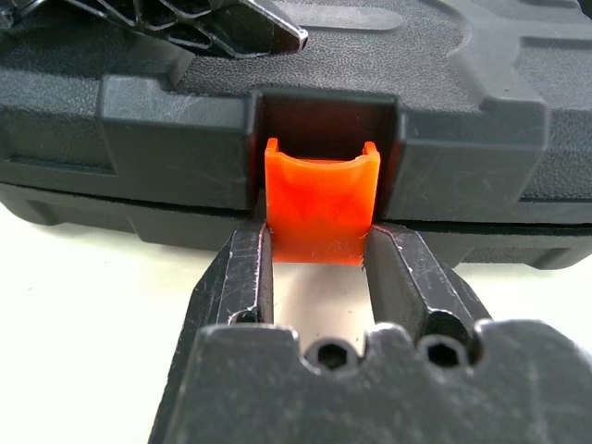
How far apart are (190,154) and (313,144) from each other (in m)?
0.032

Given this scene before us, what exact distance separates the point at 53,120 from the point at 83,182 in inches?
0.77

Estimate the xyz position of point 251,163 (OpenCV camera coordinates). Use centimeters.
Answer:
(-1.0, -1.3, 9.0)

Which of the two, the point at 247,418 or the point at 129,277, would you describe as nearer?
the point at 247,418

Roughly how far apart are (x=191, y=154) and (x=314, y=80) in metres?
0.036

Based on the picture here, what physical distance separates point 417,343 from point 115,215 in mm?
103

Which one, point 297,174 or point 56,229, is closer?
point 297,174

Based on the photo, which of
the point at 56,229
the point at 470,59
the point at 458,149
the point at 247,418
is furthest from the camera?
the point at 56,229

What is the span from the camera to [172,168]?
9.4 centimetres

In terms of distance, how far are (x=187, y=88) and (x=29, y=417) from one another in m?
0.097

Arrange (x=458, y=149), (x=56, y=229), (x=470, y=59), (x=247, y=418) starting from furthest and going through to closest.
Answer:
(x=56, y=229) > (x=470, y=59) > (x=458, y=149) > (x=247, y=418)

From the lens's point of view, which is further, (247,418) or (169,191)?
(169,191)

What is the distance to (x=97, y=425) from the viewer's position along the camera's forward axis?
0.316 ft

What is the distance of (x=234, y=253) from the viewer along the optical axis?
0.261ft

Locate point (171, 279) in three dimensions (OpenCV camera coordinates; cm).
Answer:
(-4.2, 2.2, 12.7)

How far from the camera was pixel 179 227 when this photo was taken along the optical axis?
4.63 inches

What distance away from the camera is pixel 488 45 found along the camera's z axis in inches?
4.65

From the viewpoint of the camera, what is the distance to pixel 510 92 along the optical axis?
0.095m

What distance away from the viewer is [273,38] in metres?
0.087

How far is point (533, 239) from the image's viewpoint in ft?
0.369

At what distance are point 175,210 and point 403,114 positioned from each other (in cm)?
6.9

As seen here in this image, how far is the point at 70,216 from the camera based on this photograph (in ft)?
0.429

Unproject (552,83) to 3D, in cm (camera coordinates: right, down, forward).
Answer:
(7.4, -3.8, 10.3)
